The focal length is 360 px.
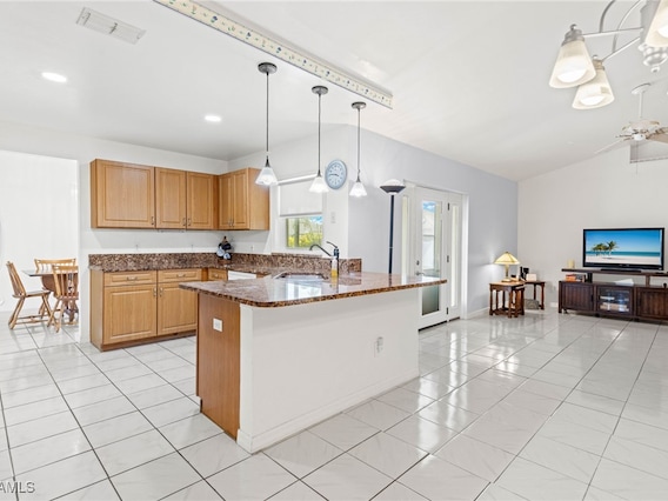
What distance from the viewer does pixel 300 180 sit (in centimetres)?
456

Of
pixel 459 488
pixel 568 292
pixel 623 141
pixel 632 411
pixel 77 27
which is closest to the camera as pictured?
pixel 459 488

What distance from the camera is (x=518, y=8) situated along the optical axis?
2.50m

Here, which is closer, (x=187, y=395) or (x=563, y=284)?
(x=187, y=395)

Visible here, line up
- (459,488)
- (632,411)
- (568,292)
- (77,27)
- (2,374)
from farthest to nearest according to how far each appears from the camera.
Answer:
(568,292) > (2,374) > (632,411) > (77,27) > (459,488)

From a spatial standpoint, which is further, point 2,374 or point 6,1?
point 2,374

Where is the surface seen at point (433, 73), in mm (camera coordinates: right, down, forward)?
(875, -1562, 3163)

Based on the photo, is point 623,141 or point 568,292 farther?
point 568,292

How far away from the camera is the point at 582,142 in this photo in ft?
18.8

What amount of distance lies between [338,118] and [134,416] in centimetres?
325

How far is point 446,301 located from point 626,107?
3.41 m

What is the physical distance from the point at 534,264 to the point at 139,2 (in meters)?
7.79

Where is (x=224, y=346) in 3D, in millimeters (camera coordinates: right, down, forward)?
(-747, 650, 2412)

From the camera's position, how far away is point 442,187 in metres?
5.41

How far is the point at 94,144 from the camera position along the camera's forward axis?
14.7 ft

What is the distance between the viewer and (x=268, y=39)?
2.46 m

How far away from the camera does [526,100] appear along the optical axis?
3.95 m

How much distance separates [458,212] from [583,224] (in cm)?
293

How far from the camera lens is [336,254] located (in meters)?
3.33

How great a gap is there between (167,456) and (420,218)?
408 cm

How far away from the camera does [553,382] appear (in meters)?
3.32

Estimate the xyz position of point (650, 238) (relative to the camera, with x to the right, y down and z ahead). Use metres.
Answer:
(5.31, -0.21, 6.06)

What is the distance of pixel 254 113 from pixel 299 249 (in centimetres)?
176
